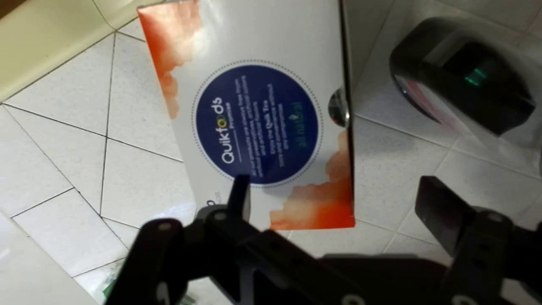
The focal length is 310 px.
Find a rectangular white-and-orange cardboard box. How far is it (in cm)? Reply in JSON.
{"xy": [247, 54], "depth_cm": 14.8}
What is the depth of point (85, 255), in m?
0.402
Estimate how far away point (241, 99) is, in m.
0.157
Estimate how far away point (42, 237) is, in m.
0.394
